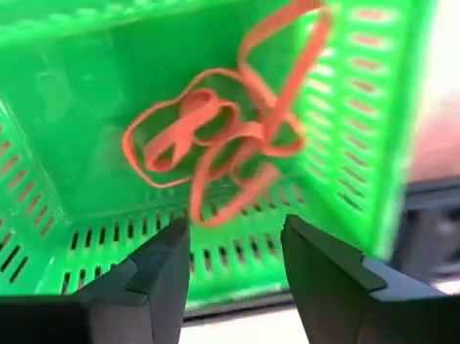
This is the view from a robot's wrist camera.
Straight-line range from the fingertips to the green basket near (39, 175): 95 millimetres.
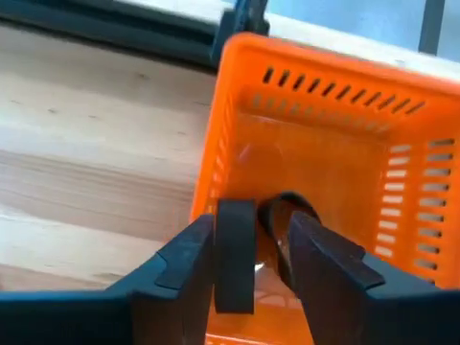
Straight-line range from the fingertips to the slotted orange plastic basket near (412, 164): 101 millimetres.
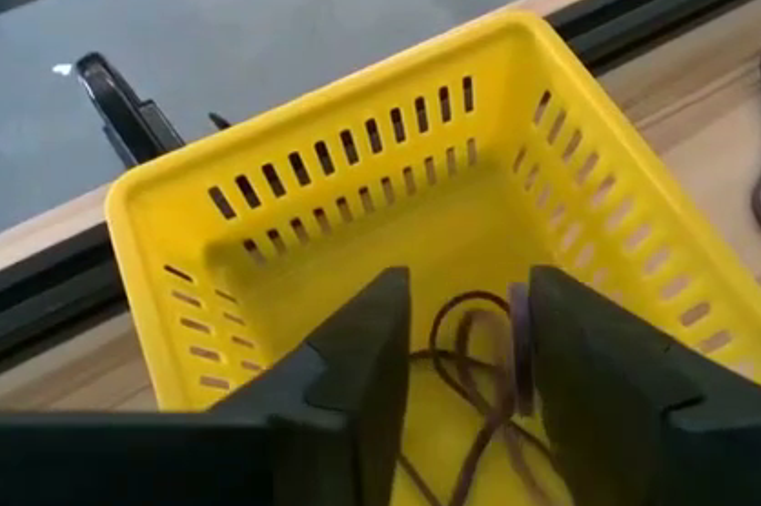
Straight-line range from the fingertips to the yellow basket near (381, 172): 66 millimetres.
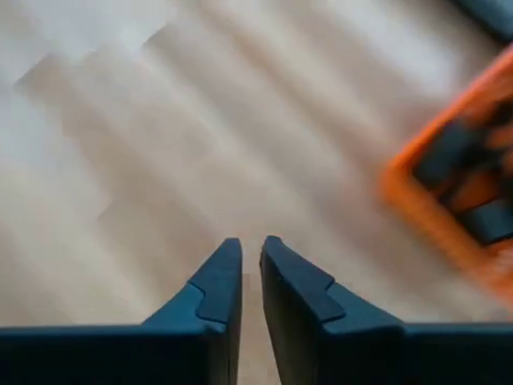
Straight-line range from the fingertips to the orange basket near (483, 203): 175 millimetres.
